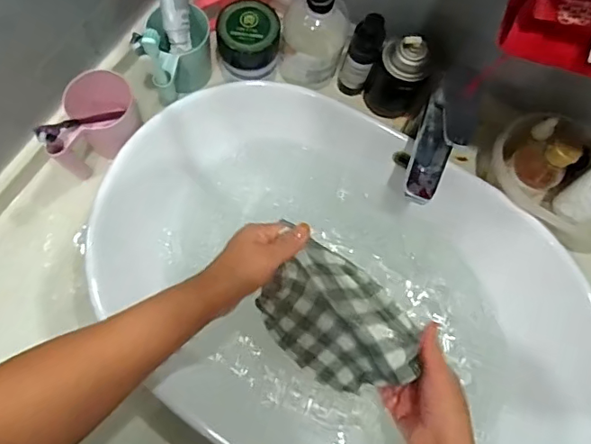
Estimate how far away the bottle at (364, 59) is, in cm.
63.3
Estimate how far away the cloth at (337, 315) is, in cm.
53.3
